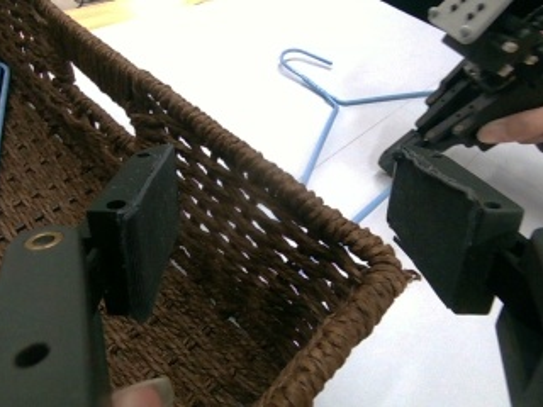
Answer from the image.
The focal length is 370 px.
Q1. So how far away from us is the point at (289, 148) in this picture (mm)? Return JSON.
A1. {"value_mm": 331}

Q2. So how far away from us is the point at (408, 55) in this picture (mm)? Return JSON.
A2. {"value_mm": 490}

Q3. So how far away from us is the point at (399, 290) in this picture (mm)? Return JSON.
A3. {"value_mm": 113}

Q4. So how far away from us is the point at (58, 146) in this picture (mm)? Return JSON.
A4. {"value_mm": 280}

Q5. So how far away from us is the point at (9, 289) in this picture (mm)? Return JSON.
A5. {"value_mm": 62}

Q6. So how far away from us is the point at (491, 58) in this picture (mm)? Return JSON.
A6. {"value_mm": 247}

